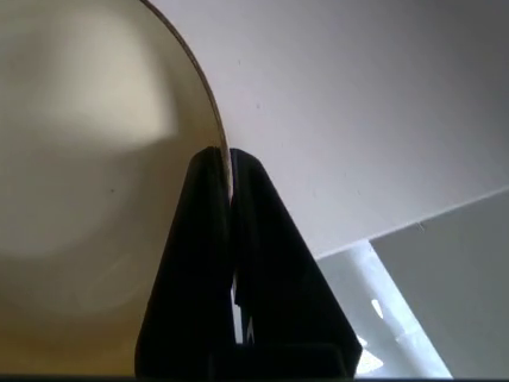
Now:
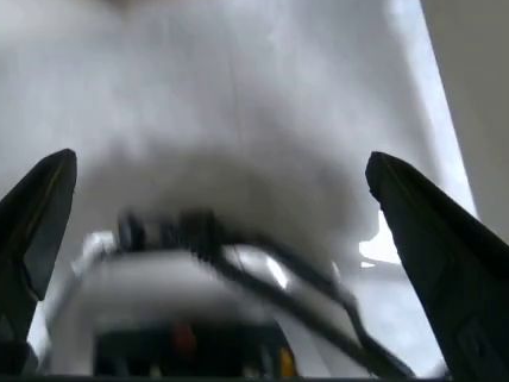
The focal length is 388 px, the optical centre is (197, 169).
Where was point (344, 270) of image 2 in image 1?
out of view
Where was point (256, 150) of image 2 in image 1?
out of view
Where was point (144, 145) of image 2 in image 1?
out of view
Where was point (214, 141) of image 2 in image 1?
out of view
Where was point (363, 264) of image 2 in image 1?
out of view
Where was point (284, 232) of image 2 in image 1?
out of view
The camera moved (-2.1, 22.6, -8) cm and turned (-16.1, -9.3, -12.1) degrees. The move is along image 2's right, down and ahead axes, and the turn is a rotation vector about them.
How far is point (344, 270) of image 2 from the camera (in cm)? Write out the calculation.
Match in image 1: out of view, so can't triangulate
Depth ~ 73.9 cm
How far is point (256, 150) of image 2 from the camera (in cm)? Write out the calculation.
Match in image 1: out of view, so can't triangulate
Depth ~ 71.3 cm
